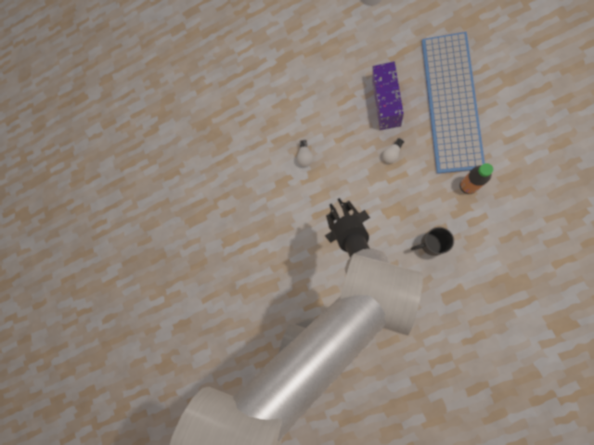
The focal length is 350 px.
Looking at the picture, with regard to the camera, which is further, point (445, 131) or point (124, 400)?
point (124, 400)

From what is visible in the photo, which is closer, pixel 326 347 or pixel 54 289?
pixel 326 347

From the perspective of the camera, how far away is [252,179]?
3.763ft

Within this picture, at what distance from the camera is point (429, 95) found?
1058 mm

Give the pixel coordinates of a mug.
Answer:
[436,242]

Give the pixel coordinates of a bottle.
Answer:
(476, 178)

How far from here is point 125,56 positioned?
1.330 metres

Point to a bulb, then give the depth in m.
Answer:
(304, 154), 1.070 m

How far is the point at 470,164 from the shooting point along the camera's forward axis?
1.001 metres

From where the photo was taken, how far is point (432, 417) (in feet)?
3.073

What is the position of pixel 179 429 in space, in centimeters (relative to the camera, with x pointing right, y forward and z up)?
(-13.6, 40.8, -24.1)

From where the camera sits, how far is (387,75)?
1016mm

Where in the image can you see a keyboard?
(452,103)

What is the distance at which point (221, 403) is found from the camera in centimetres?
43.6

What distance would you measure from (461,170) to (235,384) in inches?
36.09

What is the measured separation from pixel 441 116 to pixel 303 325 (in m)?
0.737

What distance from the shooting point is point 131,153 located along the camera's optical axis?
1258 mm

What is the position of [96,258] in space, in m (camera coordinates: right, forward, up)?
(-0.694, 1.219, -0.124)

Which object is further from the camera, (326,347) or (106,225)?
(106,225)

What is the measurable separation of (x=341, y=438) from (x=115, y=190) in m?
1.082

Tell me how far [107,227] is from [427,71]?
3.856 feet
